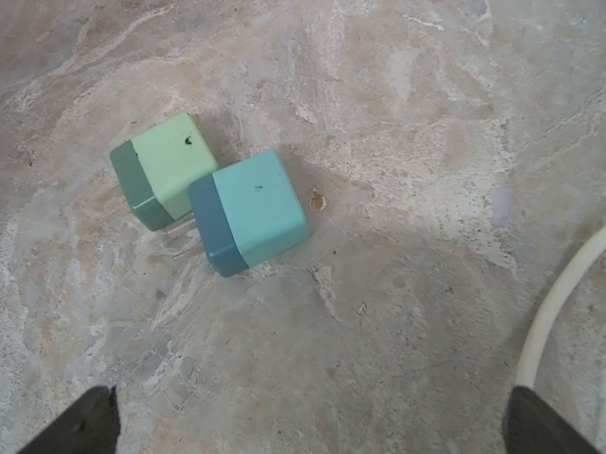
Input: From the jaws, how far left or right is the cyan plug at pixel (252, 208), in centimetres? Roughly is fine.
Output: left 2 centimetres
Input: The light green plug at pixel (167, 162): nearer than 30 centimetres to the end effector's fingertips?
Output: yes
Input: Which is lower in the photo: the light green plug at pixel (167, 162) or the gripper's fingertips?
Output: the gripper's fingertips
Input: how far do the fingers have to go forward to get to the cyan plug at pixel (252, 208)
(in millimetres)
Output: about 99 millimetres
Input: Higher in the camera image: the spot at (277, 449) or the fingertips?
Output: the fingertips
